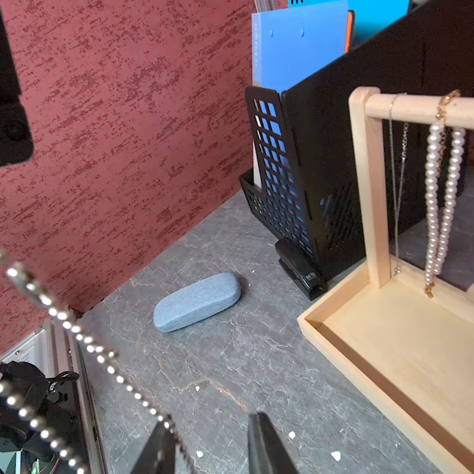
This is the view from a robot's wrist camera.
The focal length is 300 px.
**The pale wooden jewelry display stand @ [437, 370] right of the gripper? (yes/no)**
yes

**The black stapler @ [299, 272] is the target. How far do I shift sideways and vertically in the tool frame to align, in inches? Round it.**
To center the black stapler @ [299, 272] on the tool axis, the gripper moves 5 inches to the right and 5 inches down.

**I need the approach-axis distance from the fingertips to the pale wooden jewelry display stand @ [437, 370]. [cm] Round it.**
18 centimetres.

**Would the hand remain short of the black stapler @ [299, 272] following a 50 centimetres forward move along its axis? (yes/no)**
no

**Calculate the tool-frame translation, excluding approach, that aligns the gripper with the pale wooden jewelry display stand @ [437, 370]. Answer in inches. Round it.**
Move the gripper 10 inches to the right and 6 inches down.

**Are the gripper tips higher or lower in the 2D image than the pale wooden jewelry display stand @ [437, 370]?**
In the 2D image, the gripper tips appear lower than the pale wooden jewelry display stand @ [437, 370].

